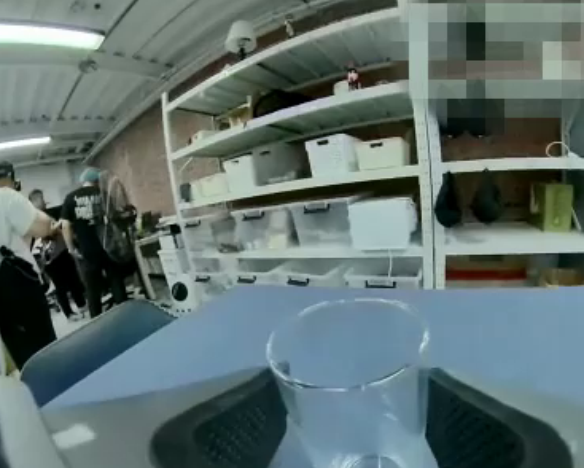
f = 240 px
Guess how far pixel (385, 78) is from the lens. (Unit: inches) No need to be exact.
59 in
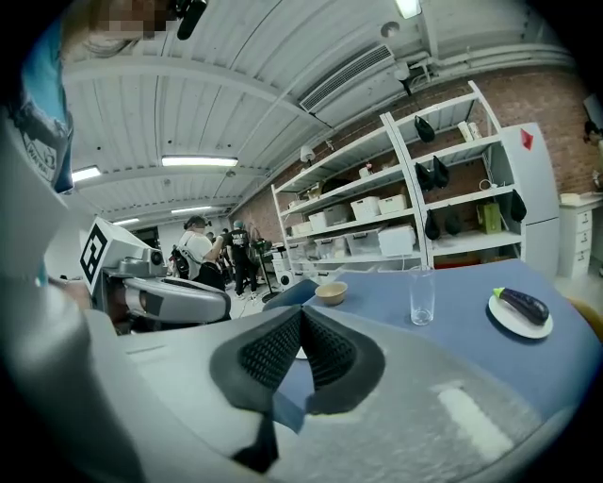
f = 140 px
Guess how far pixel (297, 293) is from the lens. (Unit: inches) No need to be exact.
23 in
